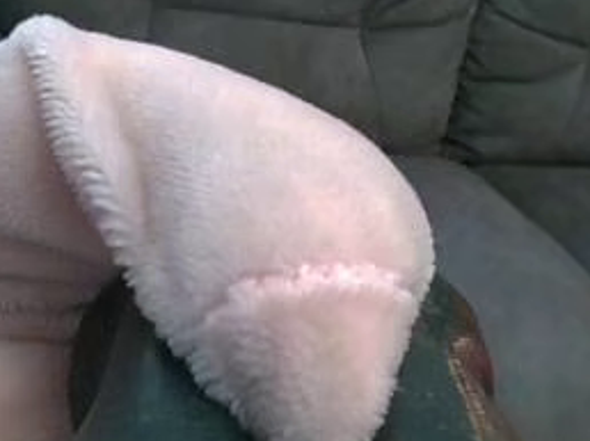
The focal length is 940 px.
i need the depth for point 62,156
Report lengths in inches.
3.3 inches
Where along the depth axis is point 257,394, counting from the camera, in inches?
2.4 inches
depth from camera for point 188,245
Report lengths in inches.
2.6 inches
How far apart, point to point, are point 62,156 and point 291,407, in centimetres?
3.7 centimetres
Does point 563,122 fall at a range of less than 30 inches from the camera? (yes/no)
no
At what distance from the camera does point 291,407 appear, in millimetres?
60 millimetres
